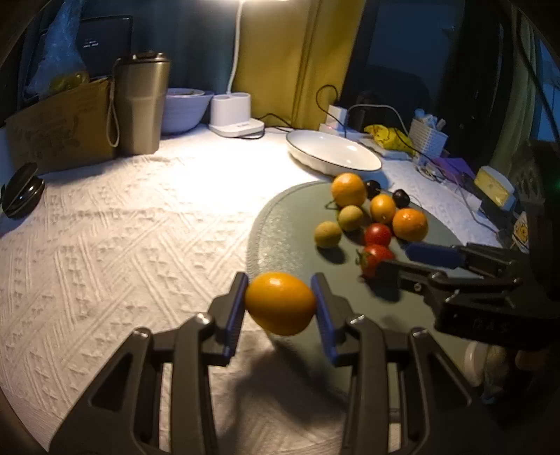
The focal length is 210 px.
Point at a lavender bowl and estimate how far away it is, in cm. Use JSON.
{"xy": [185, 105], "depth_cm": 30.8}
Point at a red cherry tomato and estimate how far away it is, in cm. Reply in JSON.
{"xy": [378, 234], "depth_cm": 18.9}
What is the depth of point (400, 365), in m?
0.06
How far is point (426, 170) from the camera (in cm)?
45.7
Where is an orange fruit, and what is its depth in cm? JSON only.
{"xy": [279, 300], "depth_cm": 9.5}
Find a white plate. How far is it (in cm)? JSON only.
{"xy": [333, 155], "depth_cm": 38.3}
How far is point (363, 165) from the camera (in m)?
0.37
